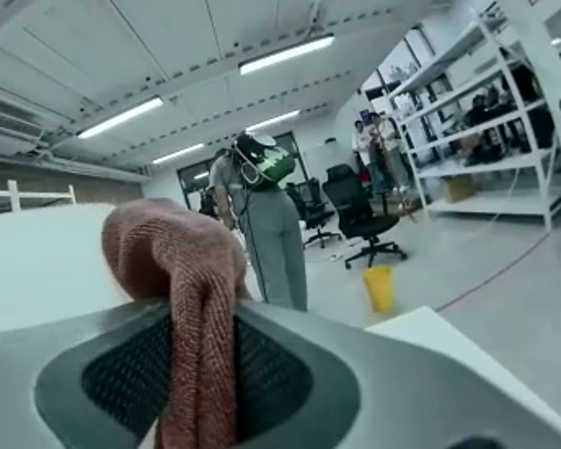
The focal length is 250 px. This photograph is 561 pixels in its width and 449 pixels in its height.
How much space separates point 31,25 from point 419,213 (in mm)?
5134

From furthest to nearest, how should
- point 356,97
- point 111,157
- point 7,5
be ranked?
point 356,97
point 111,157
point 7,5

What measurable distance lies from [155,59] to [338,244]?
345.5 centimetres

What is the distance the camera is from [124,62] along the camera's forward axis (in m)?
1.87

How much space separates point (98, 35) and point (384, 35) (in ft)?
13.13

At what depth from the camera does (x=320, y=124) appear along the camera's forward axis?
500.2 centimetres

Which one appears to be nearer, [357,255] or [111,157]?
[357,255]

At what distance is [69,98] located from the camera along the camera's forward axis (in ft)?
6.38

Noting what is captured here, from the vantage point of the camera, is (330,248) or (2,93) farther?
(330,248)

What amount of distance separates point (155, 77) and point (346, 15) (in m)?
2.62

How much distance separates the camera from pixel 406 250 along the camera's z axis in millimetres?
2861

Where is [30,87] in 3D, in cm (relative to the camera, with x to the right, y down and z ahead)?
(-252.0, -136.9, 140.8)

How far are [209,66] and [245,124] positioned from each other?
1.80 meters

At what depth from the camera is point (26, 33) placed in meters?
0.86

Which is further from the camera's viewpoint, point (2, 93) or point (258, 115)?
point (258, 115)

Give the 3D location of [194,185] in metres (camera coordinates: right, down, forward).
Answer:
(-1.661, -0.753, 4.604)

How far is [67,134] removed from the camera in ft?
8.23

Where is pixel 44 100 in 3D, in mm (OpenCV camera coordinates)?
(-2640, -1373, 1721)

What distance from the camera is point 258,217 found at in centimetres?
158.8

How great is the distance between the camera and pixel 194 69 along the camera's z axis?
260.4 centimetres

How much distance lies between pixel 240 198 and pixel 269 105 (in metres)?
3.54

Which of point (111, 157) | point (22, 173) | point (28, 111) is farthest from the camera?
point (111, 157)

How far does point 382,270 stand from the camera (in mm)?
1986
